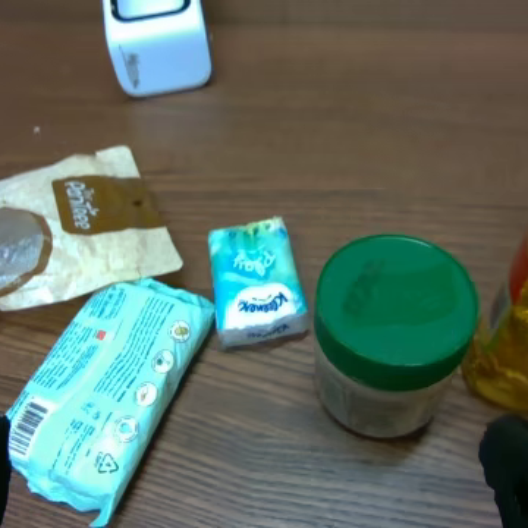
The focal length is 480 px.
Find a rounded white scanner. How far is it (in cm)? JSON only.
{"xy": [154, 28], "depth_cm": 41.5}
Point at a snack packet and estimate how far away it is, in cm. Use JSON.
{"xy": [255, 283], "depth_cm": 27.7}
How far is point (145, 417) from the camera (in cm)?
23.7
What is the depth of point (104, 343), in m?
0.264
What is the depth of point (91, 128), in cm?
43.5
